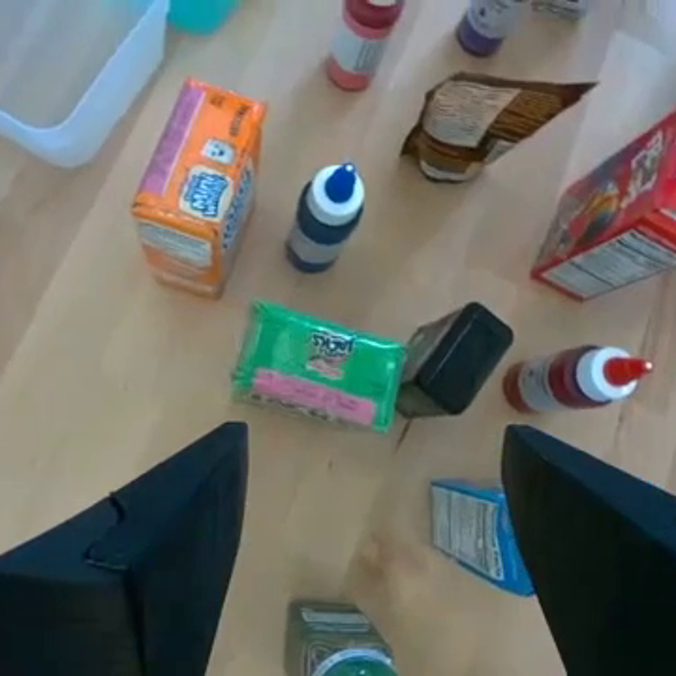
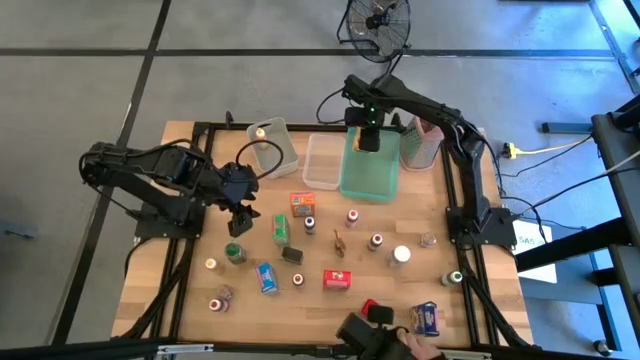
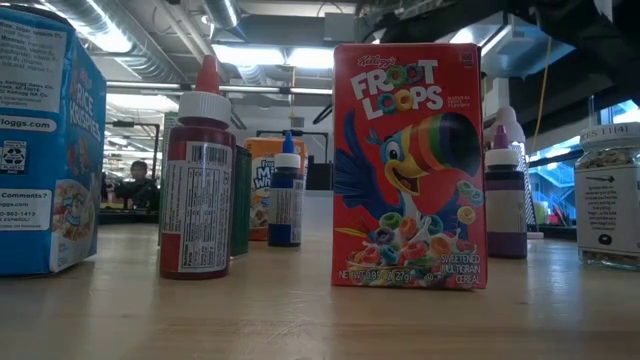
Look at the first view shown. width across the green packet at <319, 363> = 4.2 cm
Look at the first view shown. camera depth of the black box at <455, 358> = 31.6 cm
